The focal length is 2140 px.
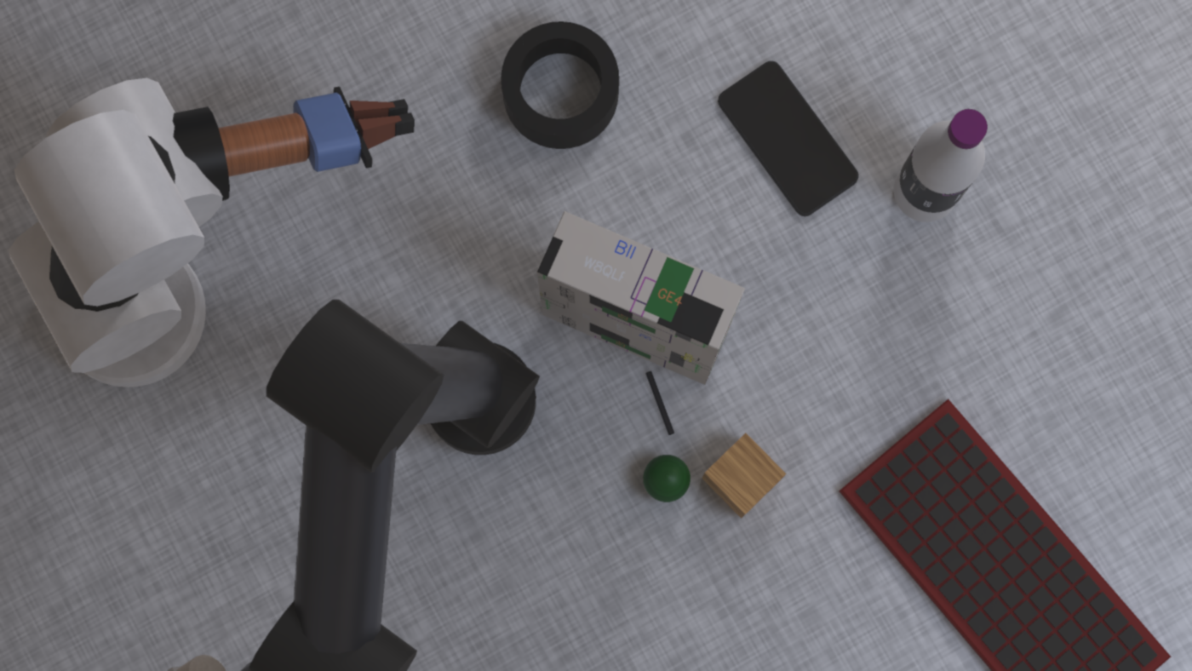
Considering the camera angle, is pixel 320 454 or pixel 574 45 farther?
pixel 574 45

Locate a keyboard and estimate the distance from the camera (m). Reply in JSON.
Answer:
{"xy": [994, 556], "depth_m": 1.916}

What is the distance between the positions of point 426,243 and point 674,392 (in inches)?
10.48

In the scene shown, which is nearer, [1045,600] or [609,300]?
[609,300]

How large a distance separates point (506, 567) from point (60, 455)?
16.43 inches

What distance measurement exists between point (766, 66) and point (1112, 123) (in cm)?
32.6

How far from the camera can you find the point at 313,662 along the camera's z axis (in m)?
1.401

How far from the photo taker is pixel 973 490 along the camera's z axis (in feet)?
6.316

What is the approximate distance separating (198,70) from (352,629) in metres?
0.778

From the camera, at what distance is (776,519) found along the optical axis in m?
1.938

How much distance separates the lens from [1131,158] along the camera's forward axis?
199.2 centimetres

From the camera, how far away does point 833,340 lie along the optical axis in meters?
1.964

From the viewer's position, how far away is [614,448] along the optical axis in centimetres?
194.8

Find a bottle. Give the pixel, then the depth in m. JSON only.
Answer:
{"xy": [942, 167], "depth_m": 1.824}

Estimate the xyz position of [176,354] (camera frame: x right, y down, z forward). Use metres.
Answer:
(-0.377, 0.017, 1.926)

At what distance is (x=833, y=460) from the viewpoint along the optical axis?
6.386 feet

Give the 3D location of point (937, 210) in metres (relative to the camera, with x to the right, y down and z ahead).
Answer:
(0.309, -0.113, 1.935)

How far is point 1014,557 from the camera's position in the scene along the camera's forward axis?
1.916 meters
